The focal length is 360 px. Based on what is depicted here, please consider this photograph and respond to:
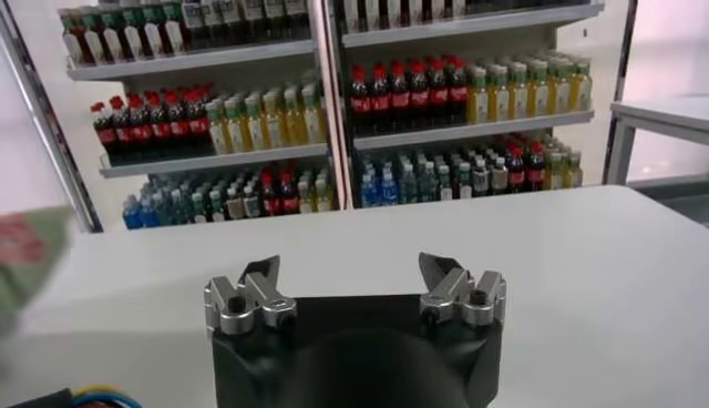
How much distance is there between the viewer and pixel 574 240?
43.6 cm

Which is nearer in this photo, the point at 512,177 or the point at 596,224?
the point at 596,224

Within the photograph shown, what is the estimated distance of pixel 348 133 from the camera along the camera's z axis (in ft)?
4.18

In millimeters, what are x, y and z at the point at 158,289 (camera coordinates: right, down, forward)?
(-240, 102, 434)

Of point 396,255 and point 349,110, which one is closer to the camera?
point 396,255

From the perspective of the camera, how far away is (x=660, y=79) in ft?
5.87

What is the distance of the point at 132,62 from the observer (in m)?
1.23

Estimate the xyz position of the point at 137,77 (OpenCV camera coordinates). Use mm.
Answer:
(-933, -542, 1522)

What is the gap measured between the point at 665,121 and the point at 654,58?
3.817 feet

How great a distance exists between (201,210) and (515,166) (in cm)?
122.4

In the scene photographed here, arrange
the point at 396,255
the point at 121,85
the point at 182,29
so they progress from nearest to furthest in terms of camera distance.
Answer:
the point at 396,255 < the point at 182,29 < the point at 121,85

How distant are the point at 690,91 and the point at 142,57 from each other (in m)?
2.46

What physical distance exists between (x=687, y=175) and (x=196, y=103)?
2483mm

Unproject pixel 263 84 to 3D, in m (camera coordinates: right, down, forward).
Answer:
(-0.406, -0.512, 1.540)

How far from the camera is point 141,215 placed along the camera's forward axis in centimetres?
141.6

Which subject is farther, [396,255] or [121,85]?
[121,85]

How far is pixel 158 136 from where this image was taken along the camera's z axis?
1329mm

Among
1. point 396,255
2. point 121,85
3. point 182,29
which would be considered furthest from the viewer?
point 121,85

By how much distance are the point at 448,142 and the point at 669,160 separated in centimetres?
134.9

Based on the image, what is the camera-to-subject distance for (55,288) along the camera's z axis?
0.46m

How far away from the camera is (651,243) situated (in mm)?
412

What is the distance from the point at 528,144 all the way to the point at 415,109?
1.555ft

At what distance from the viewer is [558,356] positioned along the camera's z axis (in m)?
0.29
